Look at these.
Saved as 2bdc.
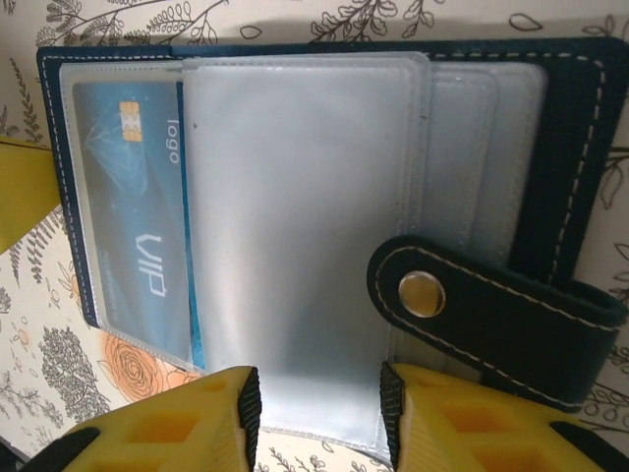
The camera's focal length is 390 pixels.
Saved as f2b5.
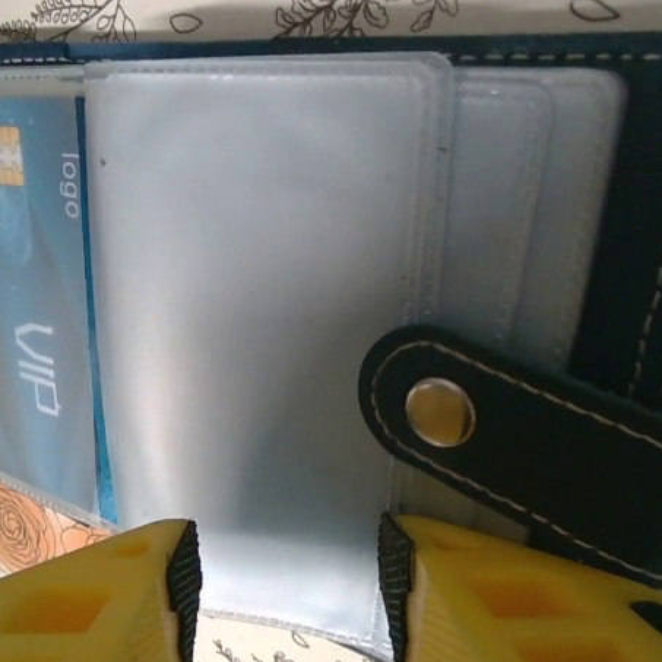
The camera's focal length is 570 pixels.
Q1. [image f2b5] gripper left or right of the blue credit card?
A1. right

